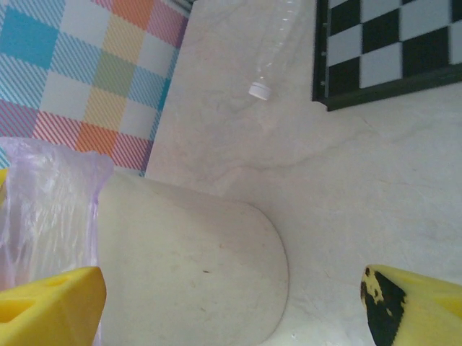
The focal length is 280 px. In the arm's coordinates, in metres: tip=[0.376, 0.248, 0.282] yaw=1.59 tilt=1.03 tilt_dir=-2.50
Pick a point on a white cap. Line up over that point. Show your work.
White cap: at (258, 90)
Spot straight below the gripper: (422, 268)
Offset right in the picture: about -0.167 m
Offset up in the picture: about 0.269 m
Picture right, in the arm's axes = (cos(yaw), sin(yaw)) = (cos(1.59), sin(1.59)) = (-0.019, 1.000)
Picture up, in the arm's axes = (-sin(yaw), cos(yaw)) = (-1.000, -0.019)
Move = offset right * picture right + offset up * picture up = -0.167 * (-0.019, 1.000) + 0.269 * (-1.000, -0.019) = (-0.266, -0.172) m
Goal = tip + move = (0.376, 0.248) + (-0.266, -0.172) = (0.110, 0.076) m
Length of the move = sqrt((-0.266)^2 + (-0.172)^2) = 0.317 m
Lined up already (within 0.02 m)? 0.317 >= 0.02, so no
